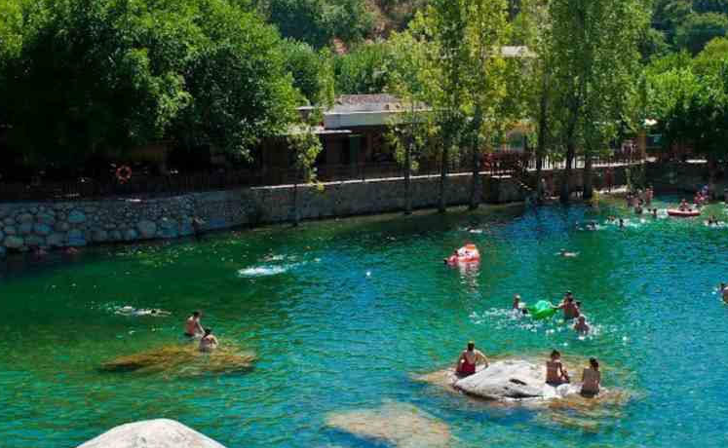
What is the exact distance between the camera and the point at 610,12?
64947 mm

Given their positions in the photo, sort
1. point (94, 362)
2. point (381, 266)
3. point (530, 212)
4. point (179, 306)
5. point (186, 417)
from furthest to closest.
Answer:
point (530, 212), point (381, 266), point (179, 306), point (94, 362), point (186, 417)

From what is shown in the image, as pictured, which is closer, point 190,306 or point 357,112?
point 190,306

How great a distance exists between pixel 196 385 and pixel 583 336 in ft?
43.1

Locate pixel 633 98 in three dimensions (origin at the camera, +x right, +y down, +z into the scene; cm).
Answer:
(1708, -791, 6660)

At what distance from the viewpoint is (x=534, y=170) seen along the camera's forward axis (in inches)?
2739

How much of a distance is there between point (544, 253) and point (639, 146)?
31.0 m

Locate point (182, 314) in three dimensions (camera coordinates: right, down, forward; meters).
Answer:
(-6.71, 3.34, 38.27)

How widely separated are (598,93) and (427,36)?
459 inches

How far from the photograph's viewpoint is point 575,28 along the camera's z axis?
2549 inches

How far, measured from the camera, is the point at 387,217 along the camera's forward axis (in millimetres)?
61665

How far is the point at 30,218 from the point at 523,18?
34179 mm

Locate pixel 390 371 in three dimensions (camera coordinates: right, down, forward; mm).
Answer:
(785, 4410, 30939)

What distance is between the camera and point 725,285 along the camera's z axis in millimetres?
40744

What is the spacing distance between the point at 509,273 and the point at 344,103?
27619 millimetres

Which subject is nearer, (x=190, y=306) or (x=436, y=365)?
(x=436, y=365)

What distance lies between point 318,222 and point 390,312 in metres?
21.6

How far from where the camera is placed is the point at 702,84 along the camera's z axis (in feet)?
243

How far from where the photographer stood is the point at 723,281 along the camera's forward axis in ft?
141

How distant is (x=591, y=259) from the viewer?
158 feet

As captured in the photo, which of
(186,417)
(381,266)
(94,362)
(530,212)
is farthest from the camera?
(530,212)

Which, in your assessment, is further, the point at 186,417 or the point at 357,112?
the point at 357,112

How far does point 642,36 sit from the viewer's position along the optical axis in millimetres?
69366
